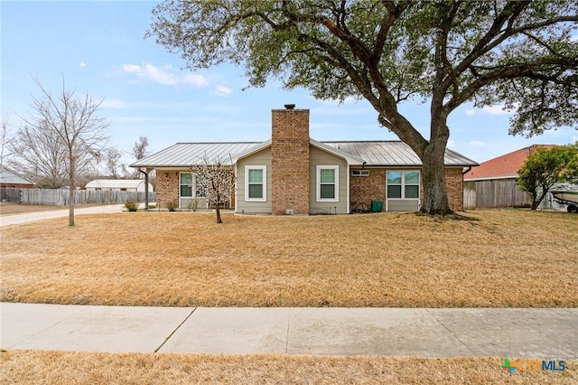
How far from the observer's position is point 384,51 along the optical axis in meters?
12.6

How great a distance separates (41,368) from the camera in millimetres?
2973

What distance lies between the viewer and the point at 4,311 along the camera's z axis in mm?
4520

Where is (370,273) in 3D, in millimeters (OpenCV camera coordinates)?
(1594, 1576, 5961)

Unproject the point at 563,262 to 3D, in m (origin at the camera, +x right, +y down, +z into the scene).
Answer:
(6.03, 1.54, 6.73)

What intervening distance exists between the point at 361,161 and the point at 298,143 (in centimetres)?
313

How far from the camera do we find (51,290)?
5.18 m

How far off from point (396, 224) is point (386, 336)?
6928 mm

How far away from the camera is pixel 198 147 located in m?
21.2

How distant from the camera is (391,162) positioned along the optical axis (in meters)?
16.5

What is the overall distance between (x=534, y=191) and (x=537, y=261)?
1458 centimetres

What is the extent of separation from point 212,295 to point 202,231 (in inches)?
213

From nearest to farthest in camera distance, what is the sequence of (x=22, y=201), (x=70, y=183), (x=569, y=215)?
(x=70, y=183), (x=569, y=215), (x=22, y=201)

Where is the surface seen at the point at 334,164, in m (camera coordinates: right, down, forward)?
(2.17, -1.35, 14.55)

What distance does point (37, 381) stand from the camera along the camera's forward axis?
9.02 ft

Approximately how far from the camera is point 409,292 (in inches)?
199

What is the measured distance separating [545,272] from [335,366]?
5547mm

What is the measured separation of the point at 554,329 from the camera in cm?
383

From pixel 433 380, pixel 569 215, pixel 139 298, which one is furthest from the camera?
pixel 569 215

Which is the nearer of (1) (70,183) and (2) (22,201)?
(1) (70,183)

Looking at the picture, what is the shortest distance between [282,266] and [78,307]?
3.57 metres

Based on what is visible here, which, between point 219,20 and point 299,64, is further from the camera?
point 299,64
